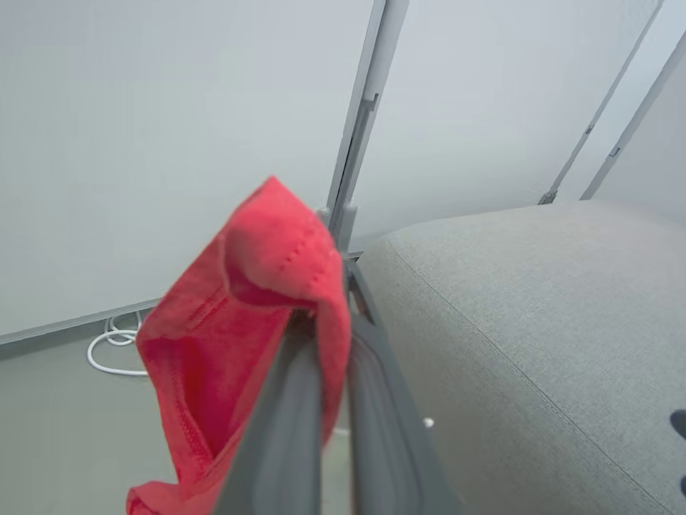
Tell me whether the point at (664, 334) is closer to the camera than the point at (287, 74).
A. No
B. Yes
B

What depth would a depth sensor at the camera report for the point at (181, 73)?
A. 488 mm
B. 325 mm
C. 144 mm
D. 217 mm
A

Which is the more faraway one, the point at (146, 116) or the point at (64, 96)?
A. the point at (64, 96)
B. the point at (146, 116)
B

